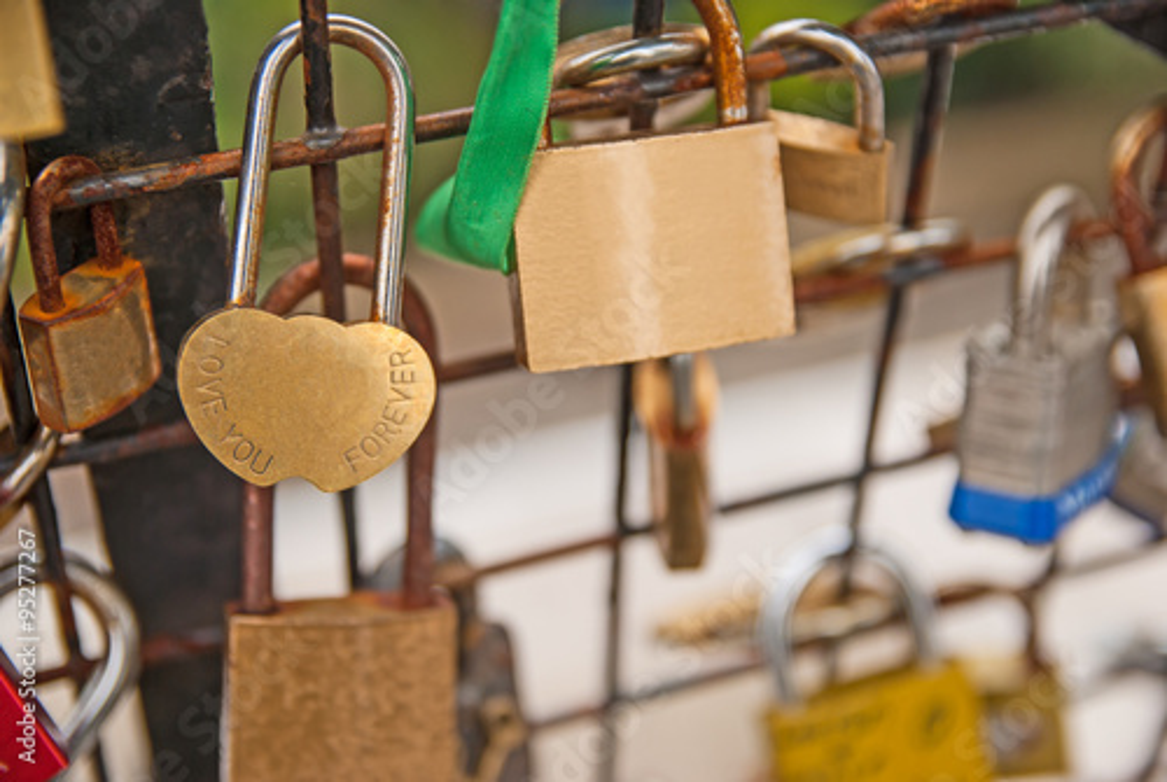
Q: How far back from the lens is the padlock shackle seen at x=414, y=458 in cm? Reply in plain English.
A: Around 33.1cm.
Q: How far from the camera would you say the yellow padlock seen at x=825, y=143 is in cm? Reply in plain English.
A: The camera is 31.9cm from the yellow padlock seen at x=825, y=143.
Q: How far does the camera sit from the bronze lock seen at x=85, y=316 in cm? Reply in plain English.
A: About 28.4cm.
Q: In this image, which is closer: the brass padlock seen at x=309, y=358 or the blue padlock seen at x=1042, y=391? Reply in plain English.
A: Pretty sure it's the brass padlock.
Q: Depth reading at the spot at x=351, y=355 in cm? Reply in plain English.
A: Maybe 27.9cm.
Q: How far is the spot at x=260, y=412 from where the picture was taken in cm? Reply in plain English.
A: About 27.8cm.
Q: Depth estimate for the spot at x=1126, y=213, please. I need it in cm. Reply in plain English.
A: About 36.9cm.
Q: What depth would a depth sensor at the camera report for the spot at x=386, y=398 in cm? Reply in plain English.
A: It's roughly 28.1cm from the lens.
